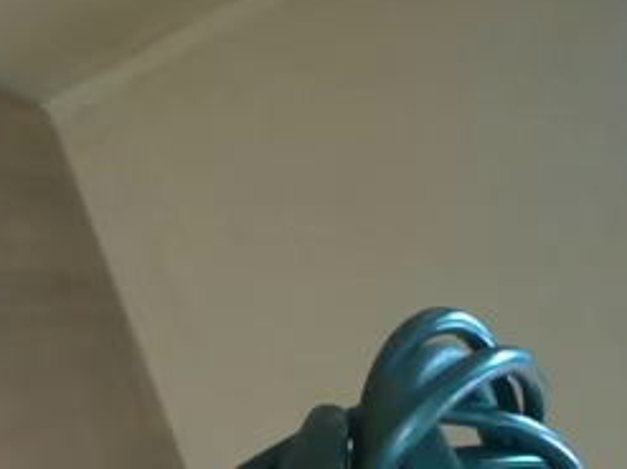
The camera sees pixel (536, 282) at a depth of 816 millimetres.
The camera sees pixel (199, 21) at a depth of 927 millimetres.
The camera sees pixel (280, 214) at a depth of 897 millimetres.
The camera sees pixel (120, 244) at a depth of 950 millimetres.
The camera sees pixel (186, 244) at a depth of 927 millimetres.
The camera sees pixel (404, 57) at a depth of 863 millimetres.
